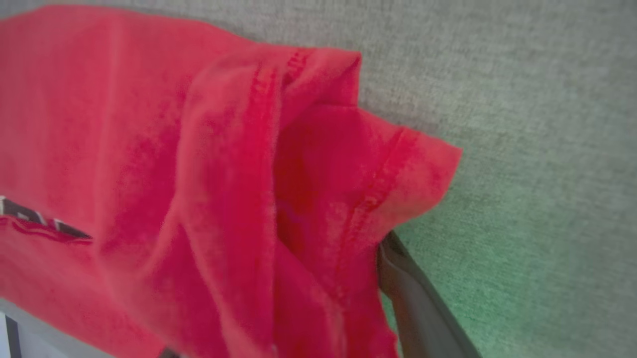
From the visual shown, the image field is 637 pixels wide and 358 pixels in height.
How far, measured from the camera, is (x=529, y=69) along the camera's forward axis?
0.218 feet

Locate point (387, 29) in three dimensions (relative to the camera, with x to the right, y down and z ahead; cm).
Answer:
(2.1, -4.5, 7.4)

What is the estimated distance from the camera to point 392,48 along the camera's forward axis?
0.246ft

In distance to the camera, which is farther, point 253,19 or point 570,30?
point 253,19

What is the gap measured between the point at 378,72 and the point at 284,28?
0.035 meters

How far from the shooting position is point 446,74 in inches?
2.88

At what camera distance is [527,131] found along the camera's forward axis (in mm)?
70

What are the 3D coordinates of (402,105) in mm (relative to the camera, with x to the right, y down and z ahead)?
(27, -23, 78)

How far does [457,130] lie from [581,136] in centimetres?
3.2

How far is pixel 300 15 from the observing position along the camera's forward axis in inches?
3.12

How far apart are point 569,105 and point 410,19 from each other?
5.0cm

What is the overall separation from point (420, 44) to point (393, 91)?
0.050ft

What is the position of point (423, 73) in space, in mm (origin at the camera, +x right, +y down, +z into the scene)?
(32, -32, 75)

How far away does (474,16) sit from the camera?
0.220 ft

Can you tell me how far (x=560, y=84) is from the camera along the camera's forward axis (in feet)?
0.212

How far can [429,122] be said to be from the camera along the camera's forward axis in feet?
0.254

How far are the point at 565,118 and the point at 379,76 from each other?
5.3 centimetres

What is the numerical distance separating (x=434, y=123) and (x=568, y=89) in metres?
0.035

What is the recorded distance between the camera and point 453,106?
2.94 inches
